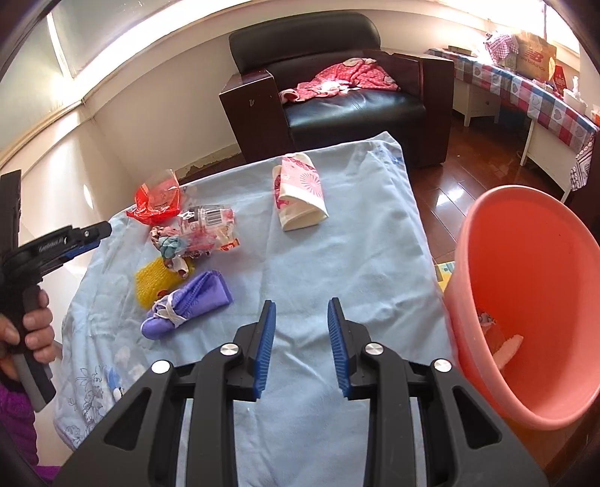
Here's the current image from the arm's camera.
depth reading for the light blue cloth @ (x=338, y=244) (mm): 213
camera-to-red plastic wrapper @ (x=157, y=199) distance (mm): 319
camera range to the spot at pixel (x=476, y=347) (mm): 95
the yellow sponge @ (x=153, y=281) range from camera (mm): 217
